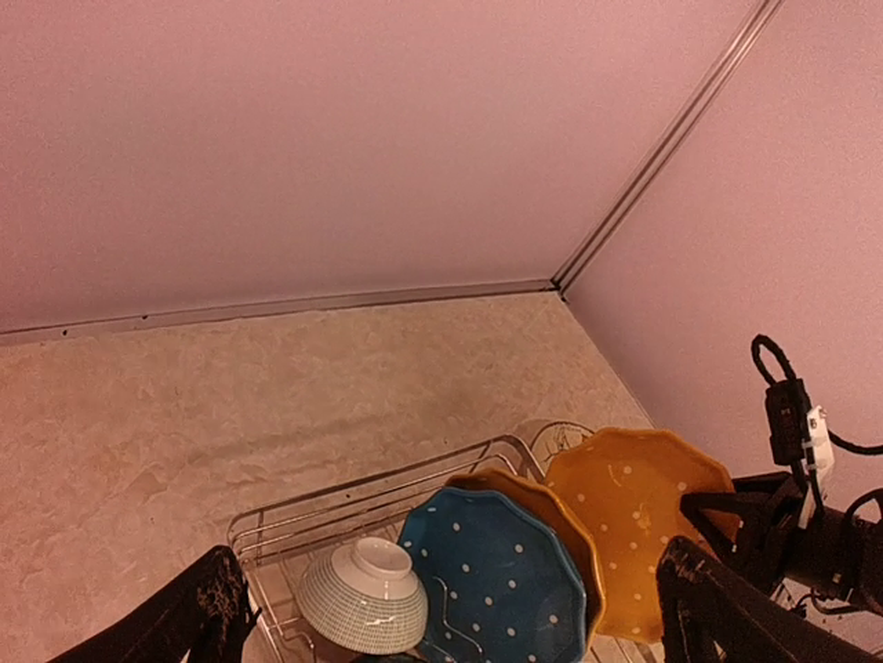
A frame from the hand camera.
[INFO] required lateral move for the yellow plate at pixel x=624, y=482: Right.
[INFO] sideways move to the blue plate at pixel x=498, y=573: 4.4 cm right.
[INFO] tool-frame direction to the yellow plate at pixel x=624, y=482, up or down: Down.
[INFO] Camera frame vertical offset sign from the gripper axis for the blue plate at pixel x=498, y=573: Down.
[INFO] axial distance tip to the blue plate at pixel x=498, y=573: 17.1 cm.
